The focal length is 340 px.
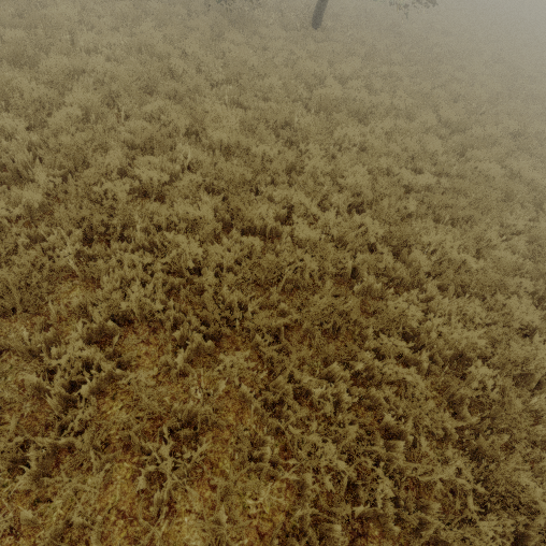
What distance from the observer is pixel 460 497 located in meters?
3.88

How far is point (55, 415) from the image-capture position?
3.58m

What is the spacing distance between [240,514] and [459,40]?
23.9 m

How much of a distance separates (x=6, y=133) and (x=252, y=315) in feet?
16.9

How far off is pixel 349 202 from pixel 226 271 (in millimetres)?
2984

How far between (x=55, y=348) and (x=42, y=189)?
2.99 metres

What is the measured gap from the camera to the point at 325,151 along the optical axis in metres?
7.87

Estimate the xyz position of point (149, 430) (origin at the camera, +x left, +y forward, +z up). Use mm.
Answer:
(1294, 3676, -1656)

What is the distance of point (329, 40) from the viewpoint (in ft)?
45.6

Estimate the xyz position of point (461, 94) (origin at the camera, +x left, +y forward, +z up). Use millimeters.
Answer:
(-7172, 12837, 6807)

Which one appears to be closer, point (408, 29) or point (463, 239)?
point (463, 239)

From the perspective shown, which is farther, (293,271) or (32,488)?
(293,271)

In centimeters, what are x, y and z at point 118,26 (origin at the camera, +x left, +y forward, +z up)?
(460, 1018, 737)

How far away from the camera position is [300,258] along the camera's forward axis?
5.26 meters

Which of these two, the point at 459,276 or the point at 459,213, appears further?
the point at 459,213

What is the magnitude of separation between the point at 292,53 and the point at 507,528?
1322 centimetres

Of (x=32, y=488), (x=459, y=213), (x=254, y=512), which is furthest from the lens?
(x=459, y=213)

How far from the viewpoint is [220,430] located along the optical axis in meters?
3.82

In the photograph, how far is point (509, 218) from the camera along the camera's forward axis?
7673 mm

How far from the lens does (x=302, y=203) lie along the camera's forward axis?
628 cm

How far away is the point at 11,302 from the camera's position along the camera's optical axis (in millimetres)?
4076

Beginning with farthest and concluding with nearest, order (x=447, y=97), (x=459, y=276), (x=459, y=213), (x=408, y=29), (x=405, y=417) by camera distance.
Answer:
(x=408, y=29), (x=447, y=97), (x=459, y=213), (x=459, y=276), (x=405, y=417)
